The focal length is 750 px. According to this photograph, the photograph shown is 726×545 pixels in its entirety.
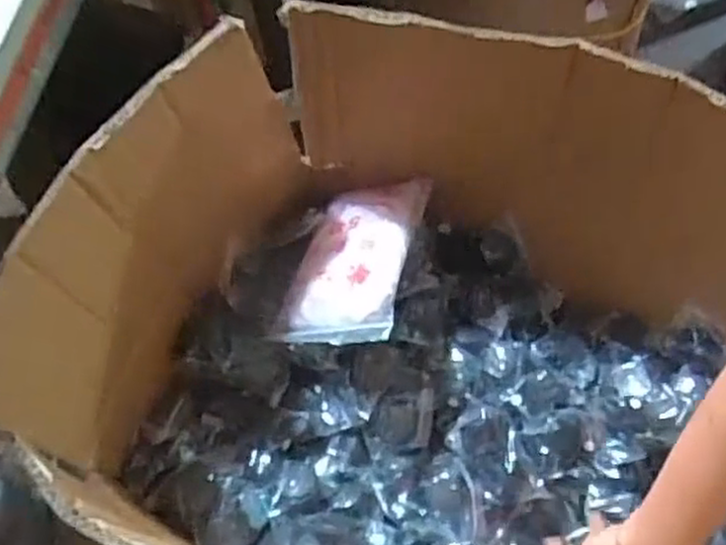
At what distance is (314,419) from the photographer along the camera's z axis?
0.726 meters

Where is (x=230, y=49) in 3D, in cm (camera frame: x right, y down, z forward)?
(-10.2, -17.6, 63.6)

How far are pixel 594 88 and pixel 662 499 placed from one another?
334 mm

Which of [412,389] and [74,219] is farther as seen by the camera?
[412,389]

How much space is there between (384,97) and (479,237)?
0.658 ft

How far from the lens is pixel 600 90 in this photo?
0.615 m

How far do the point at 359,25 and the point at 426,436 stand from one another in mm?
384

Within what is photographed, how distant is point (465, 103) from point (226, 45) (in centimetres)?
20.0

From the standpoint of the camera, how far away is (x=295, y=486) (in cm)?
69.2

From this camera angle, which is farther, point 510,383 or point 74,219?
point 510,383

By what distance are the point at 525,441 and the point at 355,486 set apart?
178 mm

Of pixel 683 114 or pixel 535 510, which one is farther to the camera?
pixel 535 510

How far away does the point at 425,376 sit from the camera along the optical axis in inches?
30.01

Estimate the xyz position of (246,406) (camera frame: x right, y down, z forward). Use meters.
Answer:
(-0.116, 0.137, 0.776)

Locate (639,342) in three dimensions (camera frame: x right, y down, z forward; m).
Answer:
(0.304, 0.077, 0.788)

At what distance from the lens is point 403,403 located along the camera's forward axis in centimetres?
73.4

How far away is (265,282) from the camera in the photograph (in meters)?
0.786

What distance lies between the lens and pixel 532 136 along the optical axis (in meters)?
0.682

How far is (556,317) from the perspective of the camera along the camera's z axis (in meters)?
0.815

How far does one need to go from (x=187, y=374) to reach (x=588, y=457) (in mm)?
413

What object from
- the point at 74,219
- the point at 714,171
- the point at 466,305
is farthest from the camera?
the point at 466,305

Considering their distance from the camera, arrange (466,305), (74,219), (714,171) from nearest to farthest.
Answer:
(74,219)
(714,171)
(466,305)

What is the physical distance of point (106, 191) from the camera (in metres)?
0.613
